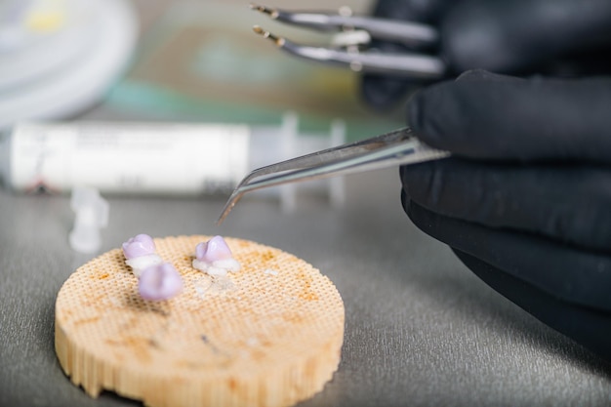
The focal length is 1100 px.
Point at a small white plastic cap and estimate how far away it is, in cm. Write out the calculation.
Pixel: (88, 220)
Edges: (86, 252), (89, 187)
Span in the image = √((89 − 86)² + (252 − 187)²) = 65 px
Actual span ≈ 1.8 cm
Distance = focal length × actual span / span in the image = 1100 × 1.8 / 65 = 30.5 cm
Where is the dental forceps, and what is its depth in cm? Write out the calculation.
Pixel: (340, 162)
Edges: (230, 195), (447, 152)
Span in the image = √((447 − 230)² + (195 − 152)²) = 221 px
Actual span ≈ 5.0 cm
Distance = focal length × actual span / span in the image = 1100 × 5.0 / 221 = 24.9 cm
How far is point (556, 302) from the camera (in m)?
0.257
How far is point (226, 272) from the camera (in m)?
0.264
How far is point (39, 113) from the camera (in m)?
0.378
